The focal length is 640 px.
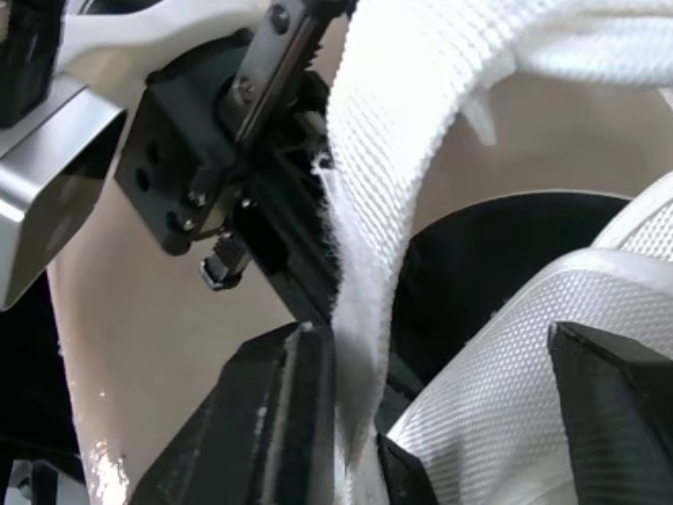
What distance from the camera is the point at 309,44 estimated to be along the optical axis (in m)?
0.140

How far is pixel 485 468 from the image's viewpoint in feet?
0.380

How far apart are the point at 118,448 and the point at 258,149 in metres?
0.162

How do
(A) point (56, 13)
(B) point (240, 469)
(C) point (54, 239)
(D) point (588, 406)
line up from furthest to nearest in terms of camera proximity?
1. (C) point (54, 239)
2. (A) point (56, 13)
3. (D) point (588, 406)
4. (B) point (240, 469)

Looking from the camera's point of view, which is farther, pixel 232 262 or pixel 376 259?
pixel 232 262

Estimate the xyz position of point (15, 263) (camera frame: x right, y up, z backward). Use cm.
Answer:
(-6.1, -0.2, -12.8)

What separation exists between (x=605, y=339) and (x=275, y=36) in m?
0.092

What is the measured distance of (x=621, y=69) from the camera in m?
0.066

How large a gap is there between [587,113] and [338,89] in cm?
12.0

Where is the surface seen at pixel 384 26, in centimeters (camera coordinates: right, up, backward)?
(0.6, 2.7, -7.8)

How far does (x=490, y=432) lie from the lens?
120 millimetres

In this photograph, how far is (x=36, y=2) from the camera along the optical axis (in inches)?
4.18

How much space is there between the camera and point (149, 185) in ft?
0.541

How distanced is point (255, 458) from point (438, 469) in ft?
0.239

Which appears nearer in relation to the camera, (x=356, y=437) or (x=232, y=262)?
(x=356, y=437)

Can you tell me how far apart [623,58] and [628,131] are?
0.118 meters

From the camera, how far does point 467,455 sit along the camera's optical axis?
0.121 m

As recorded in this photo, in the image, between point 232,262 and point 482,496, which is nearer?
point 482,496

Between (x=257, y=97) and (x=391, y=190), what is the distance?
81mm

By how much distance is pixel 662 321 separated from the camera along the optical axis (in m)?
0.107

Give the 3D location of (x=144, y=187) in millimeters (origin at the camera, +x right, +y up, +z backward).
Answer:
(-48, 16, -167)

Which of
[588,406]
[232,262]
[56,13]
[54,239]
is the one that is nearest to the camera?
[588,406]

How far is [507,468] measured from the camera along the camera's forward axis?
0.112m
